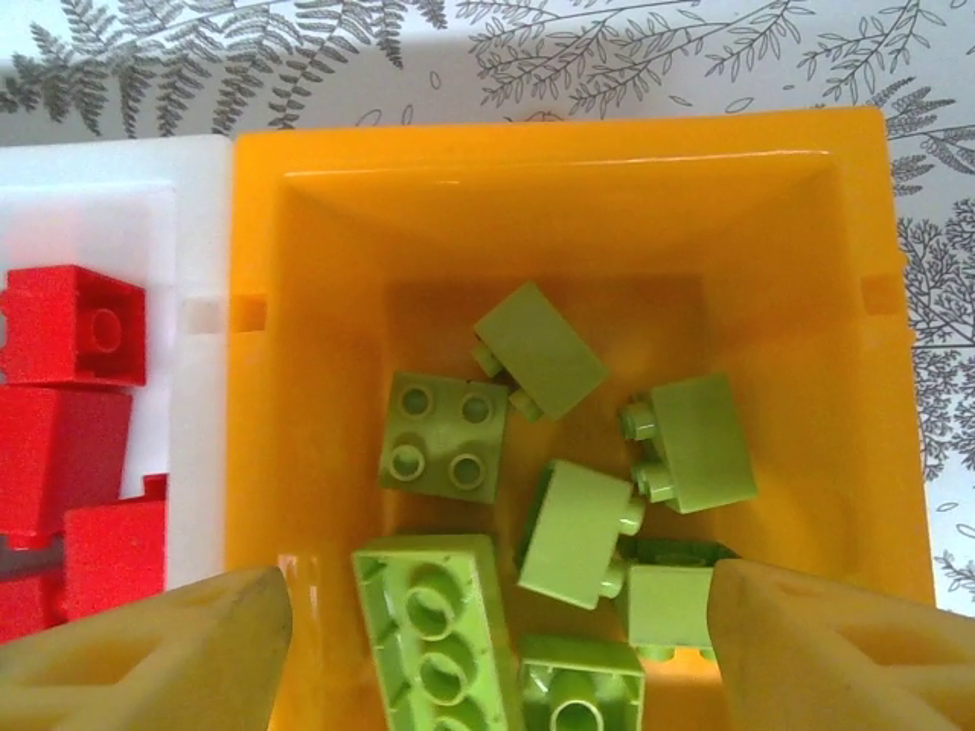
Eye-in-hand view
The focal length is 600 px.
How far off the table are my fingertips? ~0.085 m
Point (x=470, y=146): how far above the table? ~0.078 m
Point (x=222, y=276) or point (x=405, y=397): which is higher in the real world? Point (x=222, y=276)
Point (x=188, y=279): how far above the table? ~0.078 m
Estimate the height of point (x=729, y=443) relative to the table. ~0.034 m
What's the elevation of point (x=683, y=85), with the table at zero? ~0.000 m
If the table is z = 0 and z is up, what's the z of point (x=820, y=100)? ~0.000 m
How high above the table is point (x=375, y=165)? ~0.079 m
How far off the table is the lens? ~0.181 m
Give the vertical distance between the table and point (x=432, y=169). ~0.078 m
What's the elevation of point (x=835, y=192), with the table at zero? ~0.076 m
